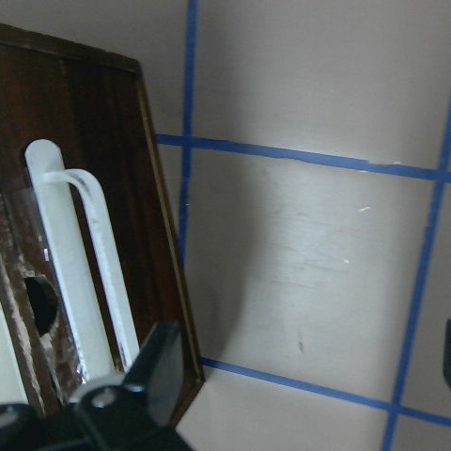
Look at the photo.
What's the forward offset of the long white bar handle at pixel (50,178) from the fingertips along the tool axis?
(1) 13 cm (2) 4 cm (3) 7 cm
(1)
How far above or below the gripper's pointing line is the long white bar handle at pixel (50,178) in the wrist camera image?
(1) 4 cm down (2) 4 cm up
(2)
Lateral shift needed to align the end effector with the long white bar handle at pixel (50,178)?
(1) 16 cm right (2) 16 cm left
(2)
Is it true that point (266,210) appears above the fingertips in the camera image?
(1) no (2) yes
(2)
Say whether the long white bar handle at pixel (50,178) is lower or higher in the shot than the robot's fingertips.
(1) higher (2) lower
(1)
